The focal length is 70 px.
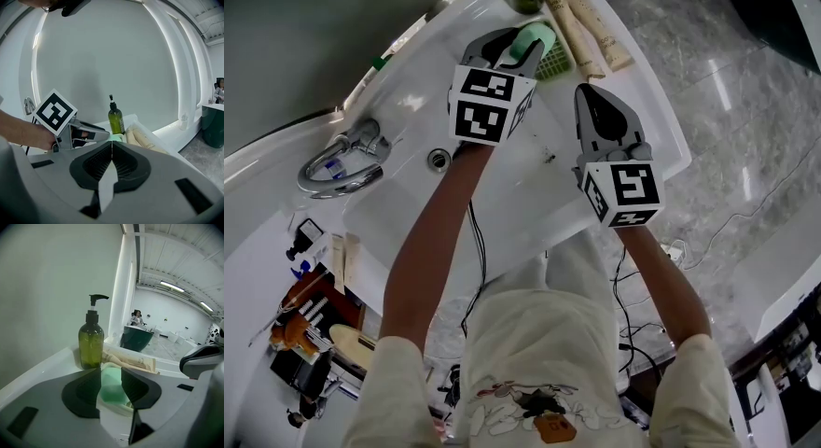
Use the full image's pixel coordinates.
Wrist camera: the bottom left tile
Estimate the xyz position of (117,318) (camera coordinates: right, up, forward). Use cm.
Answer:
(8.2, 26.2, 97.7)

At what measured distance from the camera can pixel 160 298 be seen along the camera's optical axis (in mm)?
2763

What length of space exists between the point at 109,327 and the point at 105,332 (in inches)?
4.69

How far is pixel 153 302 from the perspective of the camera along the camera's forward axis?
2959 mm

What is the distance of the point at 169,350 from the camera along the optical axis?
6.426 feet

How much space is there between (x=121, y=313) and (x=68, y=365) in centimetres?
93.8

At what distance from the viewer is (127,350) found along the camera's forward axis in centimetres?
24.1

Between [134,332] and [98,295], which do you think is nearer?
[98,295]

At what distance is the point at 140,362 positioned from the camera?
0.634 ft

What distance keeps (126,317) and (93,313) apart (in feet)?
6.229

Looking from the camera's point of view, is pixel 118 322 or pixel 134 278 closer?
pixel 118 322

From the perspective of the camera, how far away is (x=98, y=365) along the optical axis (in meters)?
0.158

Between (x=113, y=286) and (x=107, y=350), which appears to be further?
(x=113, y=286)

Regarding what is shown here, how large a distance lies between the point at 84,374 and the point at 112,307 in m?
0.988

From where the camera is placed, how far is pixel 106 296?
108 mm

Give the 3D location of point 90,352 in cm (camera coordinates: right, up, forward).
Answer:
(-4.6, -3.6, 13.3)

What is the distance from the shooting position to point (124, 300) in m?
0.881
